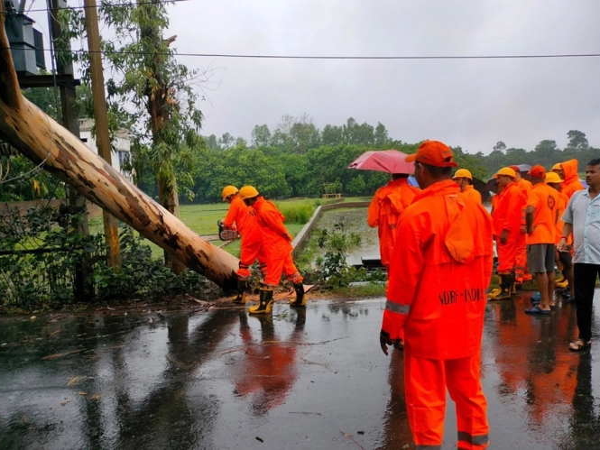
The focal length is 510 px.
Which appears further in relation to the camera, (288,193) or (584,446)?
(288,193)

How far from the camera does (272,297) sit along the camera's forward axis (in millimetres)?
7206

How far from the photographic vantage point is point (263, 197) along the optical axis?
22.5 ft

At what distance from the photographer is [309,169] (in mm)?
50336

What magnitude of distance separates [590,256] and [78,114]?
24.0ft

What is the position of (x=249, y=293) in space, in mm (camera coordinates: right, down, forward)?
(-779, 1058, 7895)

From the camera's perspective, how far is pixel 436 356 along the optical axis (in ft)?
8.88

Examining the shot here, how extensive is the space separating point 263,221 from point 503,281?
340cm

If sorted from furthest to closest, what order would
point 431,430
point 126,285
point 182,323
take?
point 126,285, point 182,323, point 431,430

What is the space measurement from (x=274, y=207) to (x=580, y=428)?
431cm

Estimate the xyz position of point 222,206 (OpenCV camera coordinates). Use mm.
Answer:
(-6733, -1643, 44482)

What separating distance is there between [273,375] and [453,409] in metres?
1.58

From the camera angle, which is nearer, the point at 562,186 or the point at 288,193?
the point at 562,186

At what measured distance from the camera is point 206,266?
754 cm

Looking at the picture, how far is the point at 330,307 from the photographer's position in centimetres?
691

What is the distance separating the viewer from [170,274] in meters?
7.82

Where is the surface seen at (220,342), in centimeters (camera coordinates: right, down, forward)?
(-86, 127, 555)

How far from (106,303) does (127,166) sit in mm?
2462

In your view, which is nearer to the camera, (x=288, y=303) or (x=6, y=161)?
(x=288, y=303)

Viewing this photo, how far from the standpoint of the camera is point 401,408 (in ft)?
12.4

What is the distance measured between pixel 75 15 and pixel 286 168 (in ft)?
141

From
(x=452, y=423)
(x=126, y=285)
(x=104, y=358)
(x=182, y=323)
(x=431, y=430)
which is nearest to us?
(x=431, y=430)

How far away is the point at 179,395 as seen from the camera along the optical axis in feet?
13.7
